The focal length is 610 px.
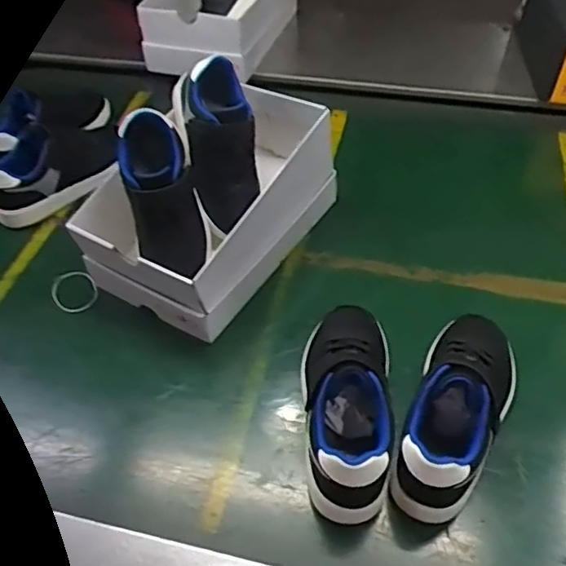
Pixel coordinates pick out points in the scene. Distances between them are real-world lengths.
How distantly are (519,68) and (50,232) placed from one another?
797 mm

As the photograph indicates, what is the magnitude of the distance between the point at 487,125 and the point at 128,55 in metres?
0.619

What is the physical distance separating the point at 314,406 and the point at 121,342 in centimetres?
27.0

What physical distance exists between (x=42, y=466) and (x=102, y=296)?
0.746 feet

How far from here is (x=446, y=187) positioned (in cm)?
93.5

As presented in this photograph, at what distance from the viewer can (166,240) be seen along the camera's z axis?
0.617 metres

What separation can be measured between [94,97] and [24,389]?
0.558 meters

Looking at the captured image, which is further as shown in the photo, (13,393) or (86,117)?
(86,117)

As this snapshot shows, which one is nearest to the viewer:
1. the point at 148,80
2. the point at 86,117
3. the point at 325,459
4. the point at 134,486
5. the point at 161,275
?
the point at 325,459

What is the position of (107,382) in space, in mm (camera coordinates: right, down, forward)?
(-189, 107, 651)

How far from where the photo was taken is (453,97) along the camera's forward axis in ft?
3.148

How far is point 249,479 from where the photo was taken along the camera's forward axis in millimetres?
563

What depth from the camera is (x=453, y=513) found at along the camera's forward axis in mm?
518

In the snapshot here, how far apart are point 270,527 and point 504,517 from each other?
0.716 feet

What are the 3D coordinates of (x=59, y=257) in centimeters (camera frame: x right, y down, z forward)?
(-28.2, -3.3, 76.6)

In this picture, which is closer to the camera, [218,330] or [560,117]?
[218,330]

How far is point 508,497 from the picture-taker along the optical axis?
0.567 metres

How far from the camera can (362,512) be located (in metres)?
0.520

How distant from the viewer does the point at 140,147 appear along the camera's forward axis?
64.9 cm

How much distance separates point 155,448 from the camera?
0.590 meters

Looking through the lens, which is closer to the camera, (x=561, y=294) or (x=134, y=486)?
(x=134, y=486)

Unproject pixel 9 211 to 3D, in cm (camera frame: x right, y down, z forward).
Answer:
(-36.5, -9.5, 80.6)

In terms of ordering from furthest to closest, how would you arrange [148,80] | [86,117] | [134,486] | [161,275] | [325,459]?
[148,80] → [86,117] → [161,275] → [134,486] → [325,459]
